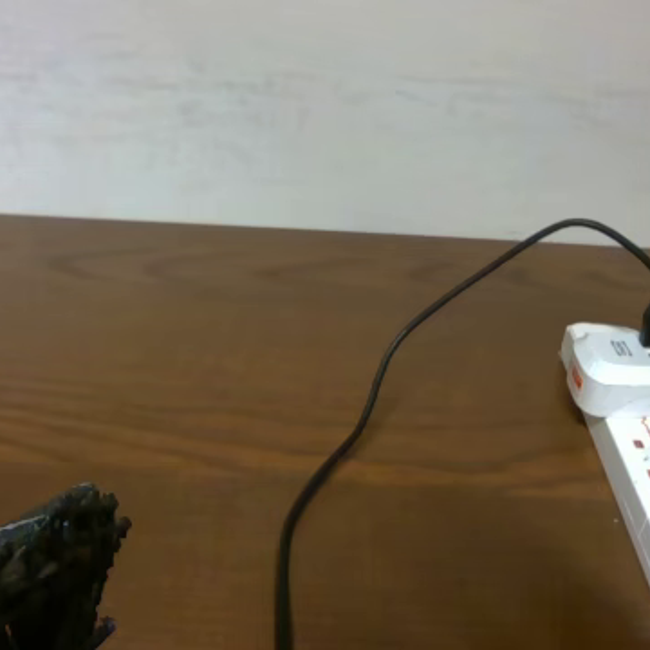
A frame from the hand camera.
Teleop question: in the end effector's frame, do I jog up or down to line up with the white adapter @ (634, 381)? down
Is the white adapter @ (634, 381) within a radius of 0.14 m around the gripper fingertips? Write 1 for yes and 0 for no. 0
